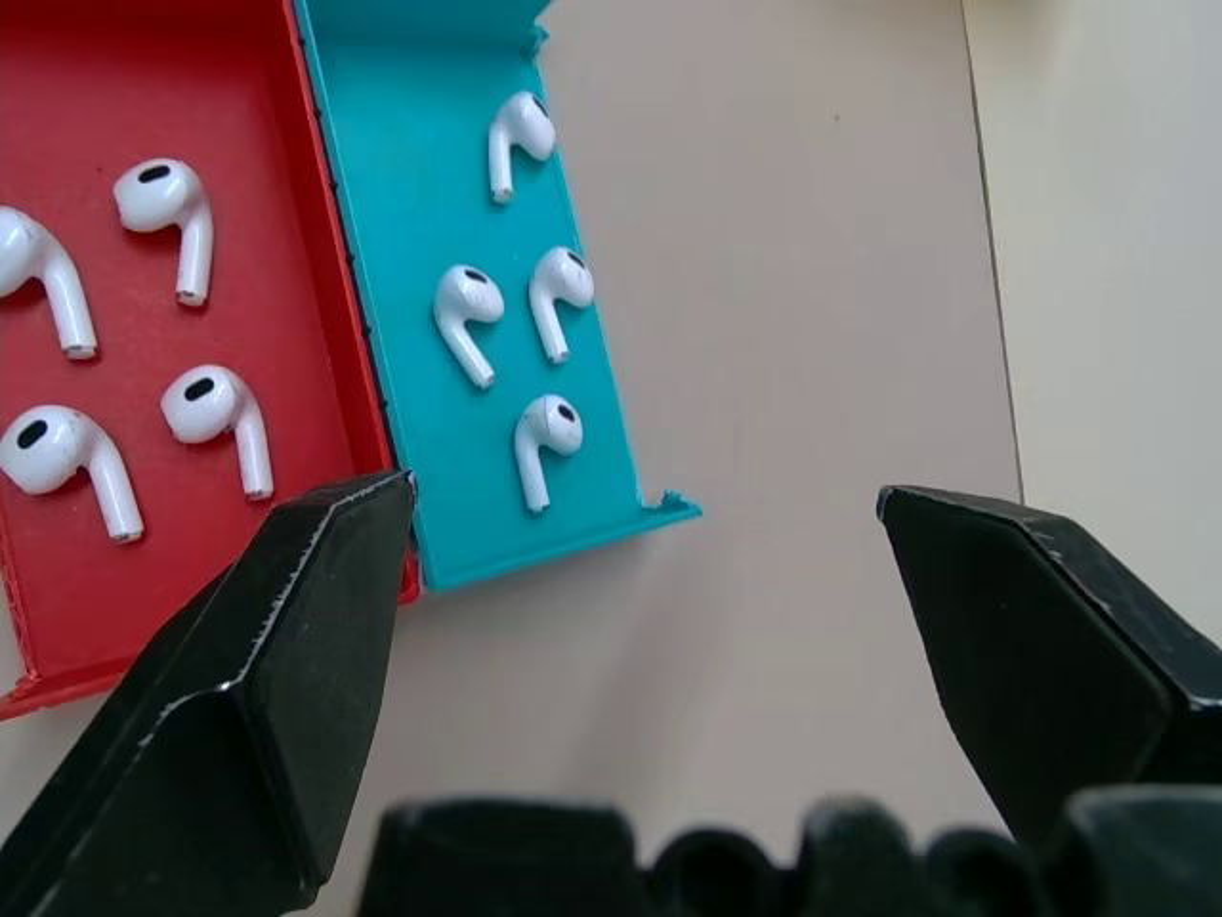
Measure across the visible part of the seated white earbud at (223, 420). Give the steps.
Real span ≈ 2.4 cm
Edges: (174, 380), (270, 459)
Apparent span = √((270 − 174)² + (459 − 380)²) = 124 px
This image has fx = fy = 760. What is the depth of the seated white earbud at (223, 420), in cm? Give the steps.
Distance = focal length × real span / apparent span = 760 × 2.4 / 124 = 14.7 cm
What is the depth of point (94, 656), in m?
0.145
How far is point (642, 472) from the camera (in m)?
0.210
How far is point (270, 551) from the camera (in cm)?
7.0
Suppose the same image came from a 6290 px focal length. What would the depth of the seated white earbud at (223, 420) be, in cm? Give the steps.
Distance = focal length × real span / apparent span = 6290 × 2.4 / 124 = 121.7 cm
